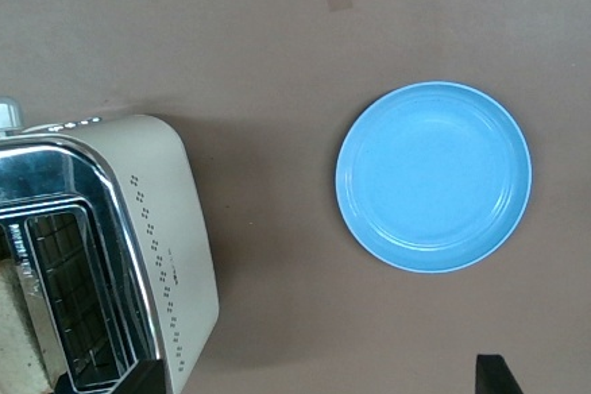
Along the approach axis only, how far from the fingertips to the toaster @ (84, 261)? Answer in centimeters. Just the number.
23.0

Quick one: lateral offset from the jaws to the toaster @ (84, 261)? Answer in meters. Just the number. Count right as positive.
-0.199

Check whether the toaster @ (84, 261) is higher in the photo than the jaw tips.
yes

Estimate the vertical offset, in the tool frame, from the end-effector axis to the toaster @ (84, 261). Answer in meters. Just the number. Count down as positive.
0.027

